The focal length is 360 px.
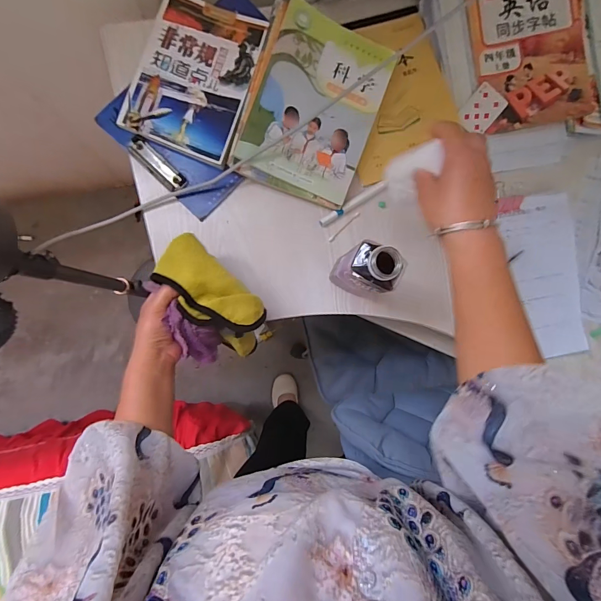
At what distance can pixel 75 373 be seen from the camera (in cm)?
129.5

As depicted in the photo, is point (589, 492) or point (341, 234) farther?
point (341, 234)

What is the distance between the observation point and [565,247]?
61.7cm

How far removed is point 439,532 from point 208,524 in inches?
7.46

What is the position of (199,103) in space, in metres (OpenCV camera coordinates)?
(-0.152, -0.299, 0.578)

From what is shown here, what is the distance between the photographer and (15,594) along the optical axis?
28.0cm

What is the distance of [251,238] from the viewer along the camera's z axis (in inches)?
23.60

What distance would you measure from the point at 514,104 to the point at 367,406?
1.981 feet

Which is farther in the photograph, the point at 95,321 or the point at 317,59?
the point at 95,321

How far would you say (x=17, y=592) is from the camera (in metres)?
0.280

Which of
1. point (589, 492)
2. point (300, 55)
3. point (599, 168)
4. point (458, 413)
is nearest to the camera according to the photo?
point (589, 492)

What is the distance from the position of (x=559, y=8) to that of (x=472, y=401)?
0.714 metres

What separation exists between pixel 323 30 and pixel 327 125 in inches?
5.58

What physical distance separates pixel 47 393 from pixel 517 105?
160.2 cm

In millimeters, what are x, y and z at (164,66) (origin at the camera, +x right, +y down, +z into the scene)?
(-204, -353, 582)

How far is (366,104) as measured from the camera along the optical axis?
1.953ft

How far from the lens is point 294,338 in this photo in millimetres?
1314

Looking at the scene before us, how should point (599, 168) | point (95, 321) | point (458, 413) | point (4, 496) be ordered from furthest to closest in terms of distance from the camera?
point (95, 321), point (4, 496), point (599, 168), point (458, 413)

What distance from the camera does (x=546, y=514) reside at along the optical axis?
0.810 ft

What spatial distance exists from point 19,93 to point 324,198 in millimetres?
794

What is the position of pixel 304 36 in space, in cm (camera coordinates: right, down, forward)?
(0.8, -40.3, 58.1)

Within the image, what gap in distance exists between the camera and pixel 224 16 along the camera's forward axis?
0.589 meters

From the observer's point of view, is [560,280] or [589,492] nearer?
[589,492]
